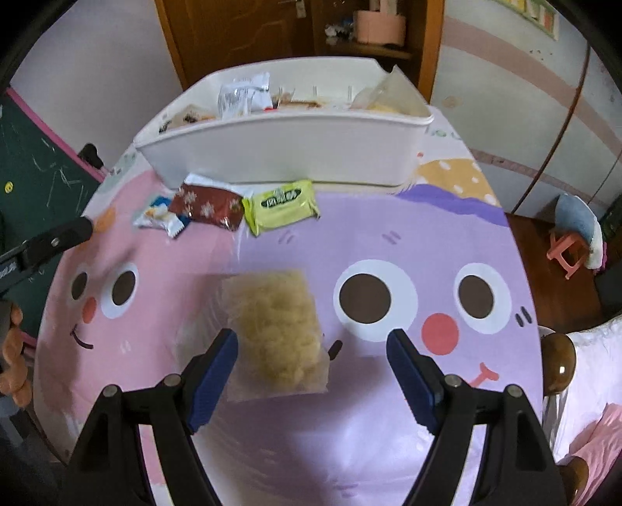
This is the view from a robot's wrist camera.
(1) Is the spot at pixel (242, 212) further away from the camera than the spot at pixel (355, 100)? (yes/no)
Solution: no
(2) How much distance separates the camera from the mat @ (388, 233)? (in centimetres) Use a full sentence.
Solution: Along the camera's viewing axis, the mat @ (388, 233) is 20.4 cm out.
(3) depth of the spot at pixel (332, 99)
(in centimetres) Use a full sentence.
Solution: The estimated depth of the spot at pixel (332, 99) from the camera is 33.8 cm.
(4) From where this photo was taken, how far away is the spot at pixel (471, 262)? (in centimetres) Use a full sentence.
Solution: From the lens, the spot at pixel (471, 262) is about 18.5 cm away.
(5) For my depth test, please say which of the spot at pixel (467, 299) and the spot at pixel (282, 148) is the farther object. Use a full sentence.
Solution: Comparing the spot at pixel (282, 148) and the spot at pixel (467, 299), the more distant object is the spot at pixel (282, 148).
